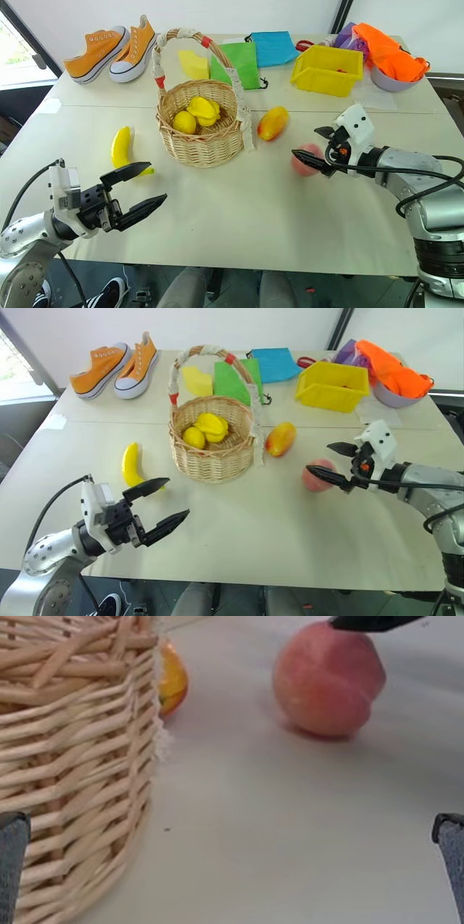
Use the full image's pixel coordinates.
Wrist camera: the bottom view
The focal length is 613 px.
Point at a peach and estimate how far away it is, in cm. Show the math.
Pixel: (329, 679)
Opposite edges: (308, 735), (344, 632)
Span in the image = sqrt((344 - 308)^2 + (735 - 632)^2) = 109 px
True span ≈ 6.3 cm
Distance = focal length * true span / span in the image = 613 * 6.3 / 109 = 35.4 cm
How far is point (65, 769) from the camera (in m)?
0.179
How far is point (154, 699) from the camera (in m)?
0.238
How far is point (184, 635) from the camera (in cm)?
50.7
